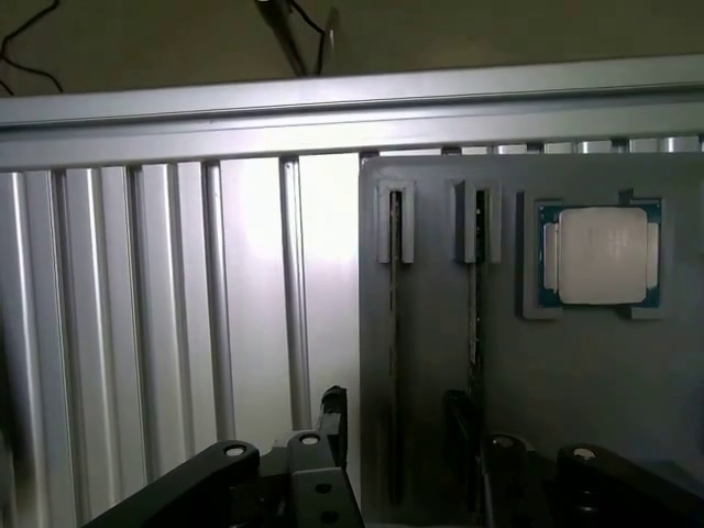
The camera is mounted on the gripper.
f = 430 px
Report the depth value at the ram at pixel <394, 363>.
The camera is 19.5 centimeters from the ram at pixel <394, 363>.
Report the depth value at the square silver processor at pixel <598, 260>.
The camera is 18.5 centimeters from the square silver processor at pixel <598, 260>.
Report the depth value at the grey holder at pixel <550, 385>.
The camera is 20.1 centimeters from the grey holder at pixel <550, 385>.
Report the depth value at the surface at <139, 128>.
The camera is 21.6 centimeters from the surface at <139, 128>.
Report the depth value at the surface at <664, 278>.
The camera is 18.7 centimeters from the surface at <664, 278>.
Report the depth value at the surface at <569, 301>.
The camera is 18.7 centimeters from the surface at <569, 301>.
